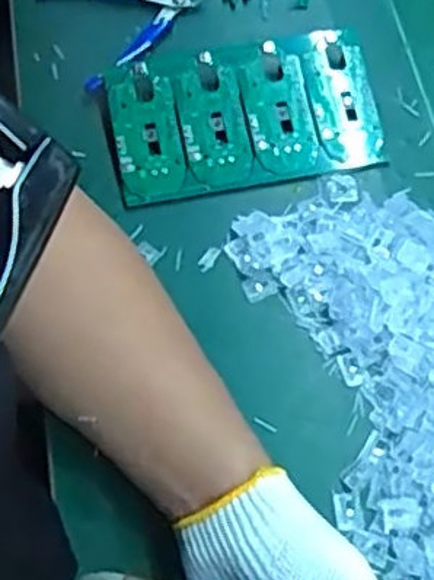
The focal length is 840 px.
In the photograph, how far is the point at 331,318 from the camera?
21.14 inches

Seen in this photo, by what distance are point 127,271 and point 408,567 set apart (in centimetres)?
22.7

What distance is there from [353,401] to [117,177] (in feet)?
0.698

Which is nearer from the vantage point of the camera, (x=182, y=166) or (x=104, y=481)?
(x=104, y=481)

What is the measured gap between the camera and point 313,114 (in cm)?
57.6

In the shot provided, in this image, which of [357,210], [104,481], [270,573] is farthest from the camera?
[357,210]

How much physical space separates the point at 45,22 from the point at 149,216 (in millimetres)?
178

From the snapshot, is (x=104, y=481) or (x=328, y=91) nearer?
(x=104, y=481)

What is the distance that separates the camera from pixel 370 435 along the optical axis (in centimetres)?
51.6

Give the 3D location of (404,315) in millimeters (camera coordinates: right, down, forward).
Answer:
(115, 15, 525)

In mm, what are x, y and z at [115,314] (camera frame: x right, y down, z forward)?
(-57, 13, 477)

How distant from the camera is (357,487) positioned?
507 millimetres

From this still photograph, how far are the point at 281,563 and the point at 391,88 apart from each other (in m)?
0.344

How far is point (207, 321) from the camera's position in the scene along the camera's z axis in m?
0.545

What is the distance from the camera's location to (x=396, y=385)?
520 mm

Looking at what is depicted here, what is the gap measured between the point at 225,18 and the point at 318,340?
0.257 metres

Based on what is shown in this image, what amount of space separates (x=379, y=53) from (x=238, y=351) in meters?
0.247

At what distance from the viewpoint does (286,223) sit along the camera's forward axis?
55.7 cm

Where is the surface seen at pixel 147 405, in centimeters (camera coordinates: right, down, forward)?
(-3.7, 6.1, 46.0)

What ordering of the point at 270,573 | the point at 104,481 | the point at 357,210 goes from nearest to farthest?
1. the point at 270,573
2. the point at 104,481
3. the point at 357,210

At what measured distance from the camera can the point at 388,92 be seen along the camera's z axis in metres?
0.595

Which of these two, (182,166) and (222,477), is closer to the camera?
(222,477)

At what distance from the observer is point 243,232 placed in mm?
555
